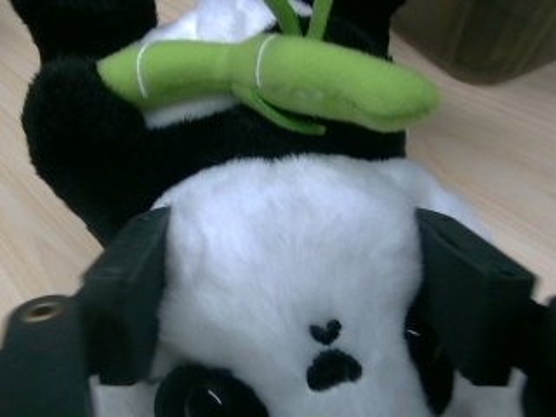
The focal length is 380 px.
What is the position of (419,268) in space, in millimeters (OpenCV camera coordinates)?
(32, 13, 87)

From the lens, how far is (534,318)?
6.7 cm

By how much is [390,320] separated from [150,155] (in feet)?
0.274

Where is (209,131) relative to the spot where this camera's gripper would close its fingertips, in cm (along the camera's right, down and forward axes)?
(-2.3, -3.0, 0.2)

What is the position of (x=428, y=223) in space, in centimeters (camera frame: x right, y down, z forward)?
(3.4, 0.3, 8.7)

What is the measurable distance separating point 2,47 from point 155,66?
1.044 ft

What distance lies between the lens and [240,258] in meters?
0.079

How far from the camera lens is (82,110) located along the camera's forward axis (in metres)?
0.106

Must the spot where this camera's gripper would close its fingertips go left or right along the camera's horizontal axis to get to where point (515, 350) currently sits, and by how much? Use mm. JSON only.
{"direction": "right", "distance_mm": 40}

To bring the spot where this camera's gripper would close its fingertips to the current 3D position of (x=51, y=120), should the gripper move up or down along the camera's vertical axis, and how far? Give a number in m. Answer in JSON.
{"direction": "up", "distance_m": 0.032}

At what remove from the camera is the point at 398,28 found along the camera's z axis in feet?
0.905

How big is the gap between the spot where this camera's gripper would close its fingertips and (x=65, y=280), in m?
0.143

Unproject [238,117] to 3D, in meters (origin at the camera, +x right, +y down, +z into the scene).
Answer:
(-0.012, -0.027, 0.113)

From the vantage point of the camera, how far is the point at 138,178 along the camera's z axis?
0.391 ft

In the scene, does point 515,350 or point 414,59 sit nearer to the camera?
point 515,350

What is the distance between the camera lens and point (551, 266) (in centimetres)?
18.2

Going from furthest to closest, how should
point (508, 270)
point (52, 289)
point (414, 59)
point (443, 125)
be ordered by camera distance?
point (414, 59) > point (443, 125) > point (52, 289) > point (508, 270)

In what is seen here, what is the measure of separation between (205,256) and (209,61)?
0.056 metres

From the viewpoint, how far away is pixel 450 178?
0.212 metres

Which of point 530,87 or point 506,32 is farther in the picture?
point 530,87

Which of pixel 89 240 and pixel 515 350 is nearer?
pixel 515 350

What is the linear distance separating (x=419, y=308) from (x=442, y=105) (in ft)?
0.619

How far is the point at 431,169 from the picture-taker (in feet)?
0.709

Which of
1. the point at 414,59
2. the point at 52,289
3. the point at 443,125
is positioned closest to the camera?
the point at 52,289

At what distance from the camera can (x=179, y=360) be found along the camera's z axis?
8.1 centimetres
